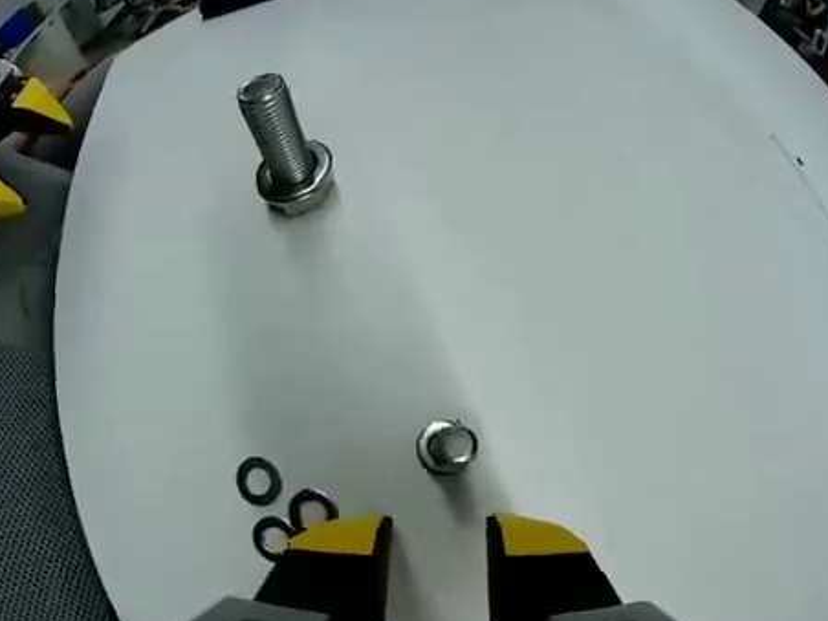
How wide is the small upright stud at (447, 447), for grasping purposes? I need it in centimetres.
Close to 2.2 centimetres.
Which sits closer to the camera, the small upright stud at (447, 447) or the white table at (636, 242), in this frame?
That would be the small upright stud.
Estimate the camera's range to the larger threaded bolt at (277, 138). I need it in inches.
It's roughly 5.0 inches from the lens.
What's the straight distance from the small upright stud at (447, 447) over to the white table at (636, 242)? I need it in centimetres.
Estimated: 13.2 centimetres.
